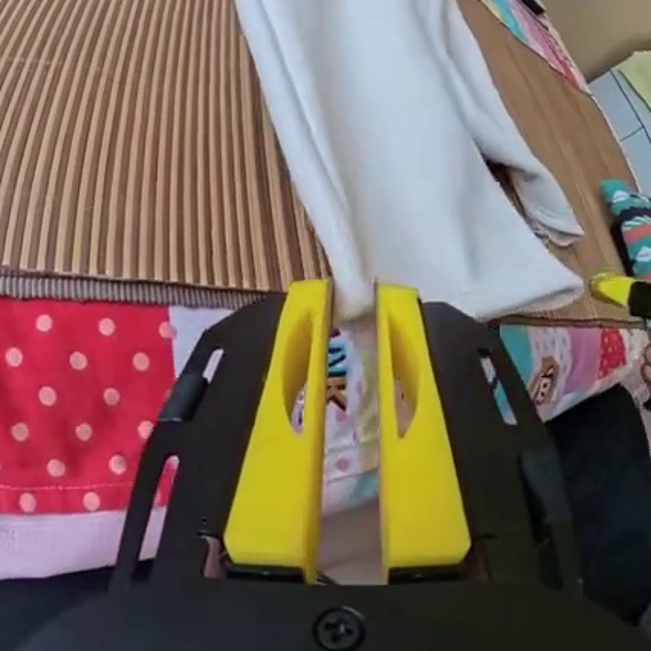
> What is the distance between the camera and point 150,97? (in centimetres) Answer in JSON.
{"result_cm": 26.2}
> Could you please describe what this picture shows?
A black and yellow gripper reaches toward a white garment lying on a brown ridged surface, with colourful patterned fabric along the edge and part of another yellow and black tool at the right.
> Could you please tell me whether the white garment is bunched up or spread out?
The white garment is spread out on the brown surface.
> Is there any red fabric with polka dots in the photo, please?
Yes, there is.
